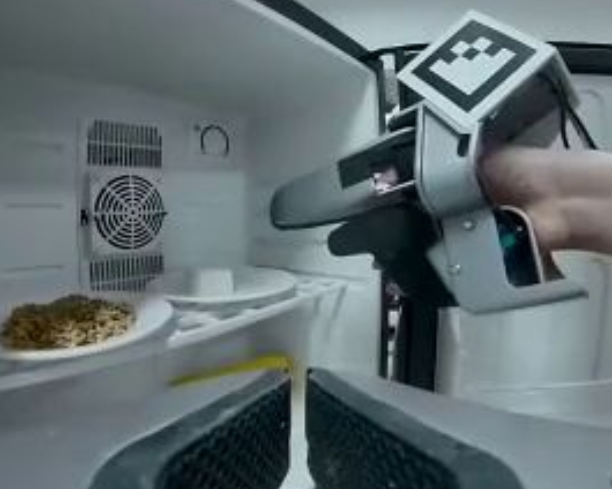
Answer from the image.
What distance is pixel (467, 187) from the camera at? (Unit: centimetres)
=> ~15.8 cm
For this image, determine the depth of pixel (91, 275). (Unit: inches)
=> ~13.0 in
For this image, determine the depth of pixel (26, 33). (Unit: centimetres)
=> ~18.5 cm
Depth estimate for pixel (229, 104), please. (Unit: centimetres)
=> ~41.7 cm
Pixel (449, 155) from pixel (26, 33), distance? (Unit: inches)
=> ~11.8 in
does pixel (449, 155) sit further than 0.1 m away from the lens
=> yes
